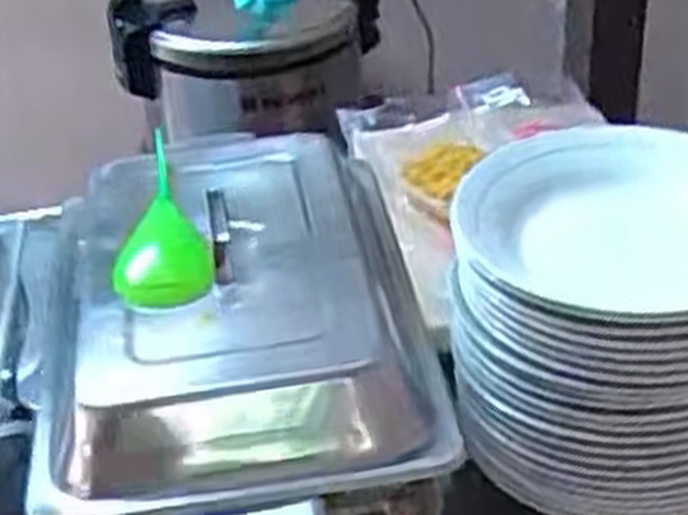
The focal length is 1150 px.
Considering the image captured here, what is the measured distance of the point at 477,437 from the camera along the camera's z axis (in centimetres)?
82.7

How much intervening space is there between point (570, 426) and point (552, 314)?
0.279 feet

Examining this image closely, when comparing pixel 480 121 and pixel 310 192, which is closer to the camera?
pixel 310 192

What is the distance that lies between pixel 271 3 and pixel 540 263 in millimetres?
1290

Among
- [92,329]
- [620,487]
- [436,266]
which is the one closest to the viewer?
[92,329]

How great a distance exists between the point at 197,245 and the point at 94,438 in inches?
6.68

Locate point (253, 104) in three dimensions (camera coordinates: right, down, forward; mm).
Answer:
(-157, -264, 1991)

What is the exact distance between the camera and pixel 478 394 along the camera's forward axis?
812 mm

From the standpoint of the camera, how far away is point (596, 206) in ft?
2.86

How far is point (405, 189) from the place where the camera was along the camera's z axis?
1.21 meters

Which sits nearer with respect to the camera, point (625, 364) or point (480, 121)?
point (625, 364)

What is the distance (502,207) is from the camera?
87.4 centimetres

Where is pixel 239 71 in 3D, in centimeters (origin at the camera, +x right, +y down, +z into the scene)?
(-17.3, -30.8, 190.4)

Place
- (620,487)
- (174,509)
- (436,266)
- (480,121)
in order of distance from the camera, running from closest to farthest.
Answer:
(174,509)
(620,487)
(436,266)
(480,121)

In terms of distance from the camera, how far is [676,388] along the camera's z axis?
75.5 cm

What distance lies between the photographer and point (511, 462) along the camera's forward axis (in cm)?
82.5

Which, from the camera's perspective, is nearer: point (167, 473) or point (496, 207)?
point (167, 473)

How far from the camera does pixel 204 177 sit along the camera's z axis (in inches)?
34.92

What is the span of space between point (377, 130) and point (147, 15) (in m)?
0.82

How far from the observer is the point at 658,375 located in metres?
0.75

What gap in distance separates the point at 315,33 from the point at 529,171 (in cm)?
95.3

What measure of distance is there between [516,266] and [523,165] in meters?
0.08

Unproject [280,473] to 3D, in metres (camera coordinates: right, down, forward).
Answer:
(-0.037, 0.126, 0.673)
